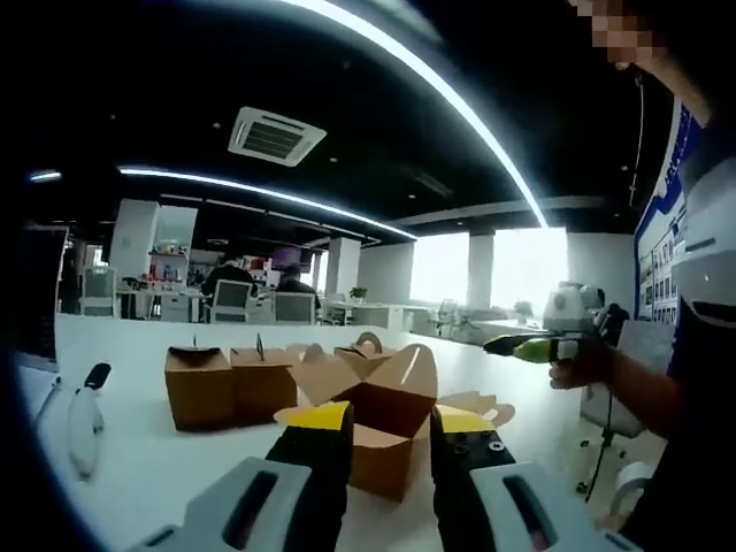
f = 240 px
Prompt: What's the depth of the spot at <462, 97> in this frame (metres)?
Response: 1.36m

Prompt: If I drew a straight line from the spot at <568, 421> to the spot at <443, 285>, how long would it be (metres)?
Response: 4.89m

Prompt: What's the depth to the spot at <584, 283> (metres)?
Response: 3.18m

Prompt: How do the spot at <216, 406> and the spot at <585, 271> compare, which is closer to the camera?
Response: the spot at <216, 406>

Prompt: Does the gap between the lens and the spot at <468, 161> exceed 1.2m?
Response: yes

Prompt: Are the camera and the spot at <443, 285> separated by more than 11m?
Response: no

